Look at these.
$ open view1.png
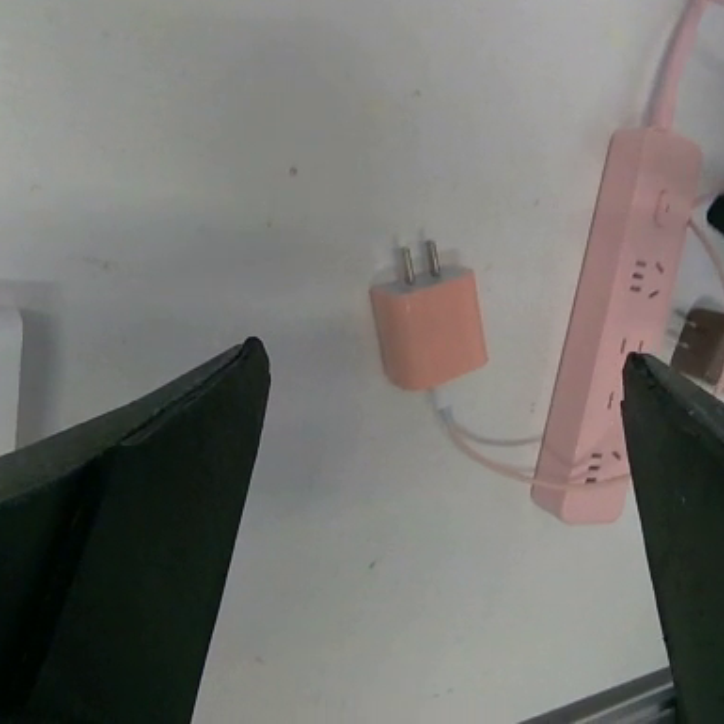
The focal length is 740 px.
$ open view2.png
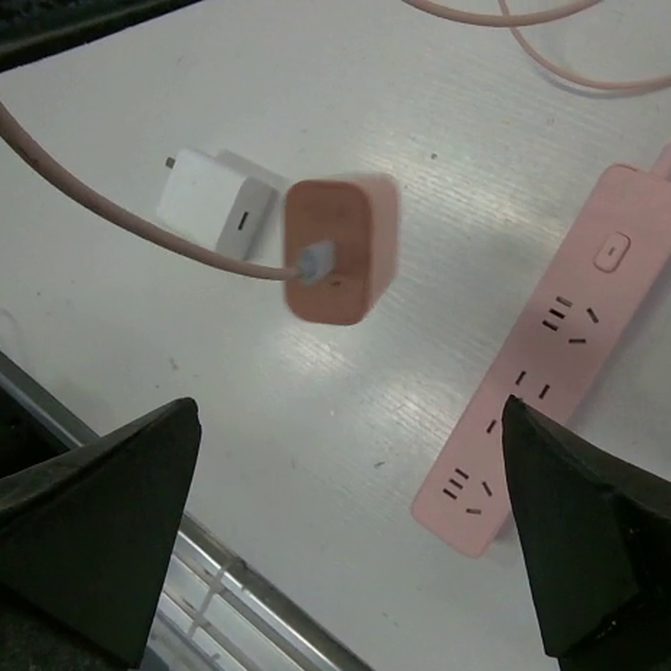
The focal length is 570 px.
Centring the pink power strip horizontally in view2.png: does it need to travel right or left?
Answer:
left
